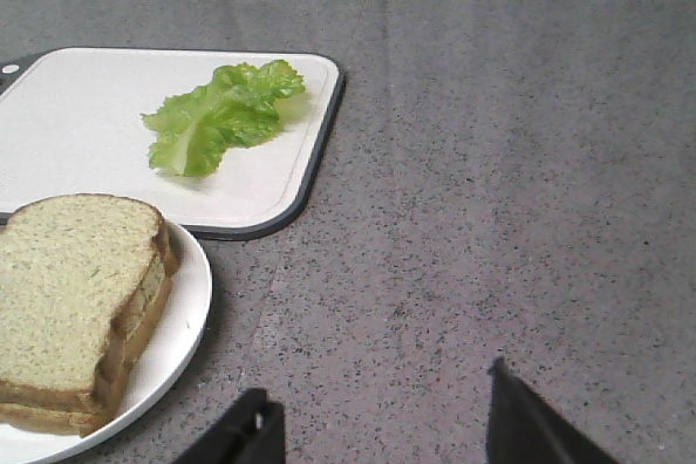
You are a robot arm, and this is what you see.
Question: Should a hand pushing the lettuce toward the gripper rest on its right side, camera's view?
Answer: no

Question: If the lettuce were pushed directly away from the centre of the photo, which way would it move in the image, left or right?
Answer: left

